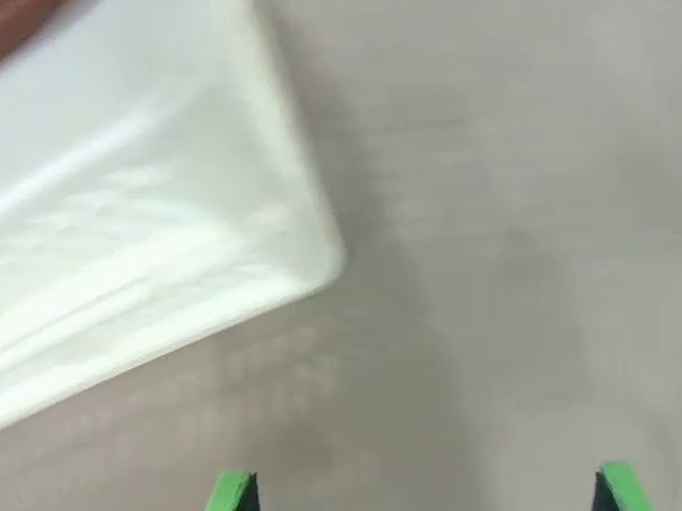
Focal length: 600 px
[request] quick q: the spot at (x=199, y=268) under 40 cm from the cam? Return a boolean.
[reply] True
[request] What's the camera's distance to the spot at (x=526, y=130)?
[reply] 26.2 cm
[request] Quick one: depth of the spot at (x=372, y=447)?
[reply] 24.1 cm
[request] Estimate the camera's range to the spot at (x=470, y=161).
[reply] 26.3 cm
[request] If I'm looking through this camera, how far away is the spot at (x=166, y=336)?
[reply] 24.7 cm
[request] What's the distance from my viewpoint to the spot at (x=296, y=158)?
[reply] 26.9 cm
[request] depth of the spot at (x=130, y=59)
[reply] 8.8 cm
